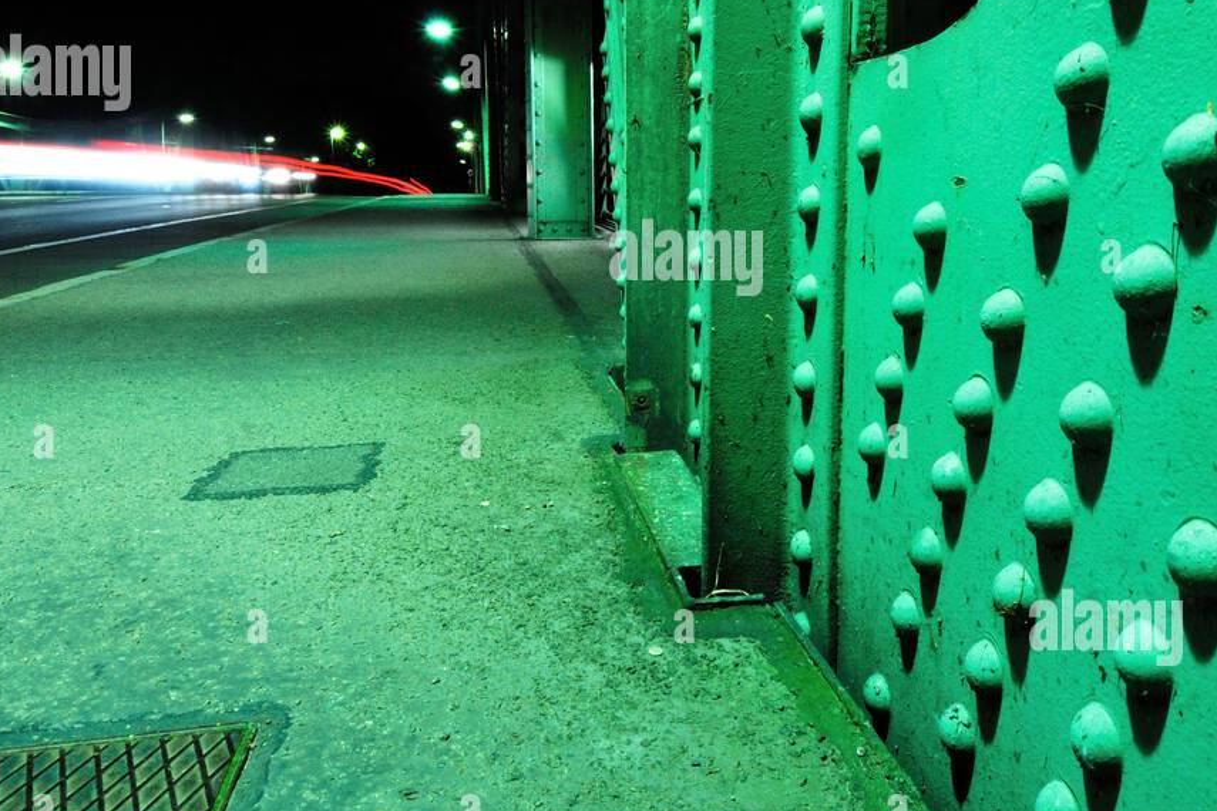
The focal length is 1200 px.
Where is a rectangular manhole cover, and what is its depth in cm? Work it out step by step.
Position in the image: (289, 471)
Opposite edges: (185, 494), (376, 460)
Apparent size = √((376 - 185)² + (494 - 460)²) = 194 px
True size ≈ 45.0 cm
Distance = focal length · true size / apparent size = 1200 · 45.0 / 194 = 278.4 cm
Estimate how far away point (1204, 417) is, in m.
1.178
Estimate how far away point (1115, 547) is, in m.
1.281
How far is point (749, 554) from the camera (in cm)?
210.4
